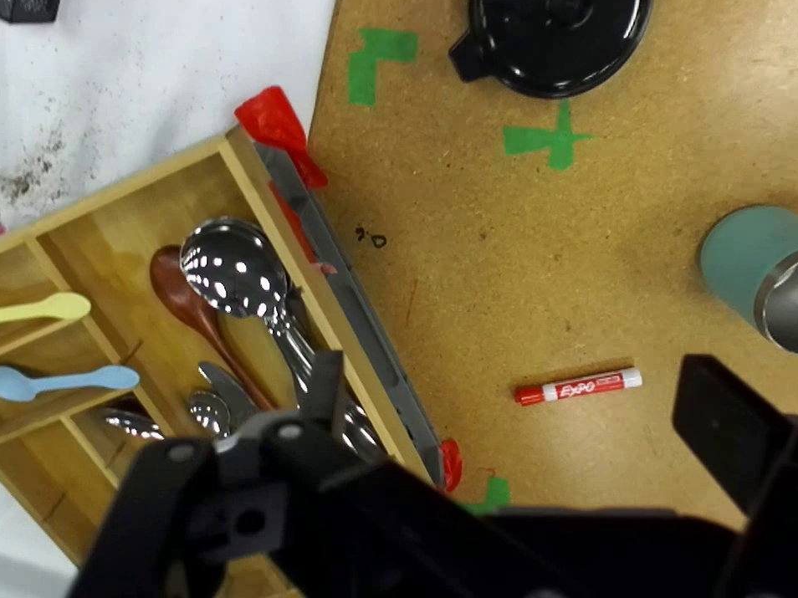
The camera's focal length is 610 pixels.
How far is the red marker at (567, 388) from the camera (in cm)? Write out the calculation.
True size ≈ 12.3 cm
Endpoints: (513, 398), (641, 376)
Size in the image = sqrt((641 - 513)^2 + (398 - 376)^2) = 130 px
Distance from the camera = focal length * true size / size in the image = 610 * 12.3 / 130 = 57.7 cm
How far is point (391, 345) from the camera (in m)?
0.593
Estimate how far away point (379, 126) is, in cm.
50.6
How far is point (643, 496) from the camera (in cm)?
67.2
